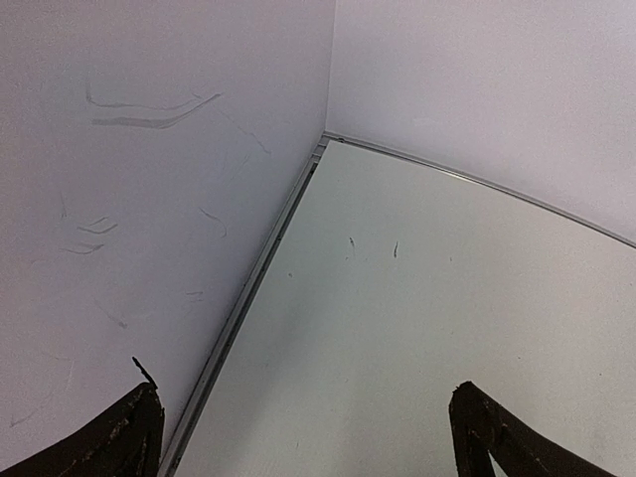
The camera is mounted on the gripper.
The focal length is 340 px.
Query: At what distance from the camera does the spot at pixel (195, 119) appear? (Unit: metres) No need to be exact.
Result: 0.23 m
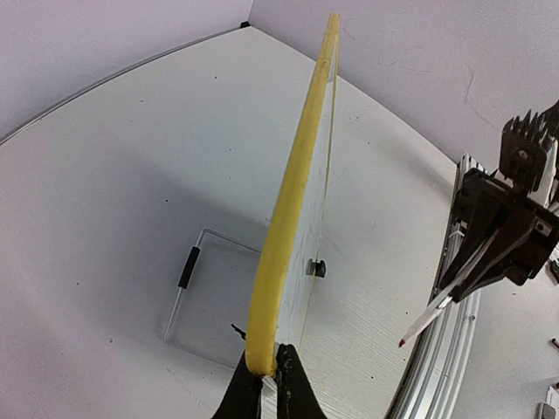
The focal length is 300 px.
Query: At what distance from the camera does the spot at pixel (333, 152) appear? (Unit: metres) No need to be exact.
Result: 0.55 m
